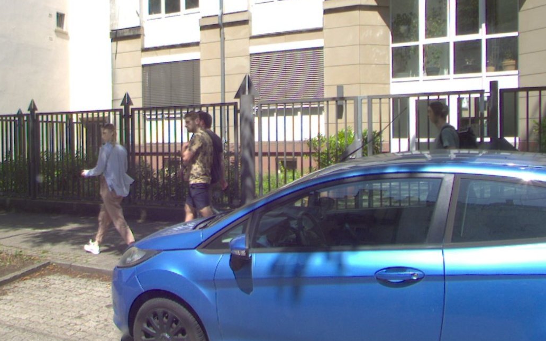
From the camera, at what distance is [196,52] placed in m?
15.4

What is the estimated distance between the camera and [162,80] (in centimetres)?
1597

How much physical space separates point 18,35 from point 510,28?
745 inches

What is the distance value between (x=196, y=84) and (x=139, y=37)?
103 inches

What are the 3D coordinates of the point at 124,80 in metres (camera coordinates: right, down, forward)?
(-4.88, -2.84, 16.40)

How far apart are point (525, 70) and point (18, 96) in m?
19.2

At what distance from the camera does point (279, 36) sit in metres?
14.4

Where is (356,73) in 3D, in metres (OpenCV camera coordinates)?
(2.10, -2.41, 13.74)

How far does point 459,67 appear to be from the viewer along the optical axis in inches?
619

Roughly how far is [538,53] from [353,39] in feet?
13.5

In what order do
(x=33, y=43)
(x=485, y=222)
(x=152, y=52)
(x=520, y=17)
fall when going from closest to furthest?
(x=485, y=222), (x=520, y=17), (x=152, y=52), (x=33, y=43)

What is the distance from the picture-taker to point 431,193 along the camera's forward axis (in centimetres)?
316

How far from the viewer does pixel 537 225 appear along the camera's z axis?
388 cm

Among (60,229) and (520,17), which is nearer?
(60,229)

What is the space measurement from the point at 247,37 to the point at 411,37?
4401 millimetres

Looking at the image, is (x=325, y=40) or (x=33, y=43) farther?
(x=33, y=43)

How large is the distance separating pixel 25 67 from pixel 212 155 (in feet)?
62.3

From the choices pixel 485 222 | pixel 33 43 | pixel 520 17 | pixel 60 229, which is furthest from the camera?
pixel 33 43

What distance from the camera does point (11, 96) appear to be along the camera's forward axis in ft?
69.7

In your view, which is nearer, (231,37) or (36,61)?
(231,37)

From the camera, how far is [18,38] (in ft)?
70.5

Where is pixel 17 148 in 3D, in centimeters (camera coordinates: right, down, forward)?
(-672, -55, 1286)

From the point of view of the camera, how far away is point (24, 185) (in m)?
10.6
